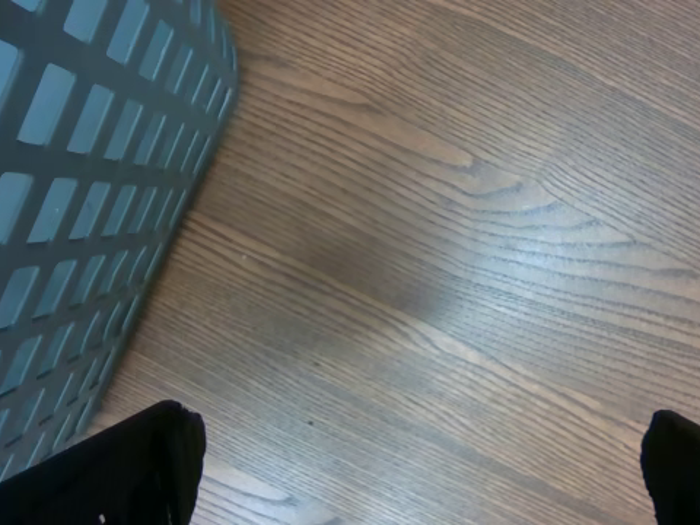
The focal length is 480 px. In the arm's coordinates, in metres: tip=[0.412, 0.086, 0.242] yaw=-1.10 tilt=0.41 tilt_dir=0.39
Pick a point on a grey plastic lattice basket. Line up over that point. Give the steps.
Grey plastic lattice basket: pixel (92, 80)
Where the gripper would land: (403, 292)
Error right in the picture: about -0.112 m
Error up in the picture: about 0.094 m
Picture right, in the arm's axes = (cos(yaw), sin(yaw)) = (cos(-1.10), sin(-1.10)) = (0.454, -0.891)
Picture up, in the arm's axes = (-sin(yaw), cos(yaw)) = (0.891, 0.454)
Move = error right * picture right + error up * picture up = -0.112 * (0.454, -0.891) + 0.094 * (0.891, 0.454) = (0.033, 0.142) m
Target = tip + move = (0.412, 0.086) + (0.033, 0.142) = (0.445, 0.228) m
Distance to move = sqrt(0.033^2 + 0.142^2) = 0.146 m
Lined up already (within 0.02 m)? 0.146 >= 0.02, so no
